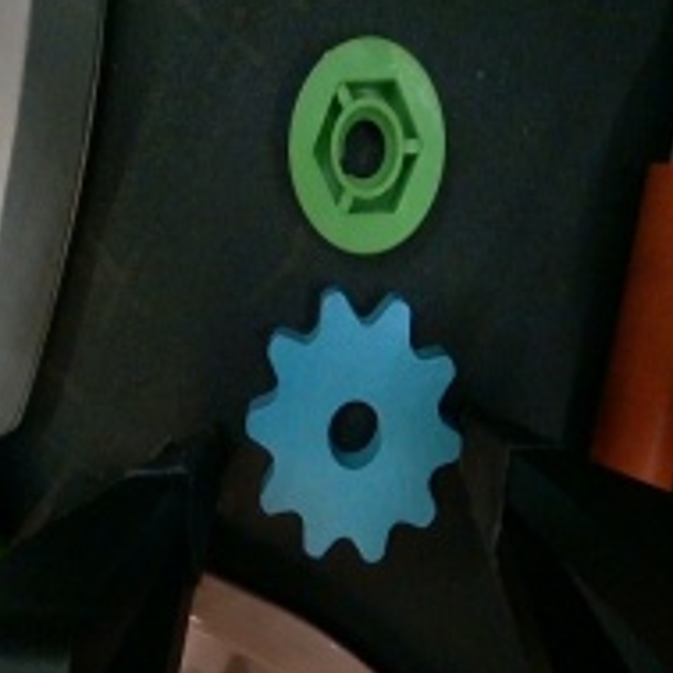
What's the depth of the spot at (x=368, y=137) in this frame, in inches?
5.0 inches
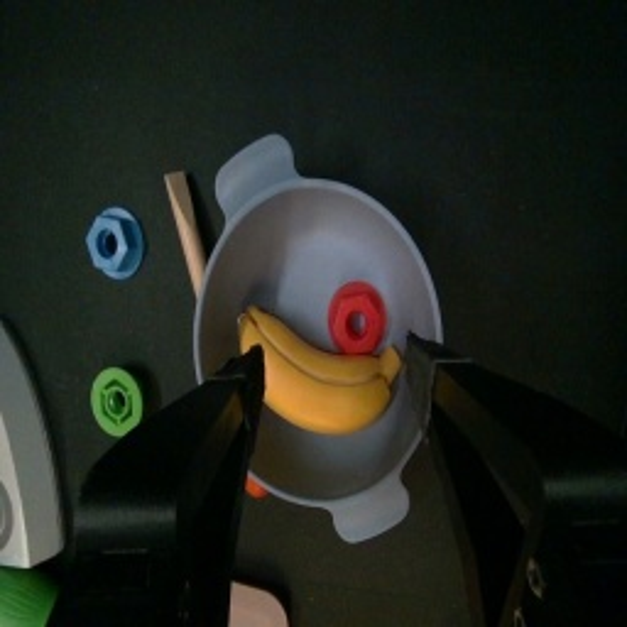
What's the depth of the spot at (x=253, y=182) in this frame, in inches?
8.6 inches
